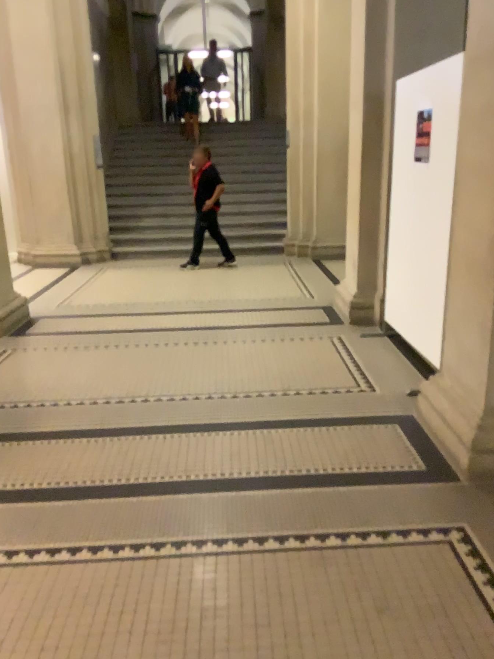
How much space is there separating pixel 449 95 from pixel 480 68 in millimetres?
817

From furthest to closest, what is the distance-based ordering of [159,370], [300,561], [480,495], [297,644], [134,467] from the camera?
[159,370], [134,467], [480,495], [300,561], [297,644]

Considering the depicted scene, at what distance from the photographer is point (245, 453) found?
2.94 m

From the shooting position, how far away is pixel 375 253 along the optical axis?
4.78m

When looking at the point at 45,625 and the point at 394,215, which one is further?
the point at 394,215

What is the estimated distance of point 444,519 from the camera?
235 centimetres

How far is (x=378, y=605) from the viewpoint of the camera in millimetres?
1912

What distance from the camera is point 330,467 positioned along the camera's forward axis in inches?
110

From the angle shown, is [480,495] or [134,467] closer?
[480,495]

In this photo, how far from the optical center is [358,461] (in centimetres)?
283

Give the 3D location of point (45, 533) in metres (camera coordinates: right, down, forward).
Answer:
(-0.80, 0.81, 2.32)

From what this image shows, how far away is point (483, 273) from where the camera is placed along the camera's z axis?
260 centimetres

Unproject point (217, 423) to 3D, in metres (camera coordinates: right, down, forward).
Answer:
(-0.17, 0.53, 3.29)

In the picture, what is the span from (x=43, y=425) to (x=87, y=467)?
24.7 inches

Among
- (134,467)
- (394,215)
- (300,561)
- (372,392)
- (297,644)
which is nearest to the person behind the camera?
(297,644)

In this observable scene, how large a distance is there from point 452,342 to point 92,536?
6.17ft

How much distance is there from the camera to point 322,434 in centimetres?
313

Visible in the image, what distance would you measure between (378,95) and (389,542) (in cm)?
362

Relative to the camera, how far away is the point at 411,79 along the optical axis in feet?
12.7

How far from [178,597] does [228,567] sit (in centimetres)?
22

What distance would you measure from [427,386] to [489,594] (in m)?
1.40

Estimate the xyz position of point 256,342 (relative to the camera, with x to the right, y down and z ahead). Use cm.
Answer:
(7, 10, 462)

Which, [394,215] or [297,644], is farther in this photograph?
[394,215]
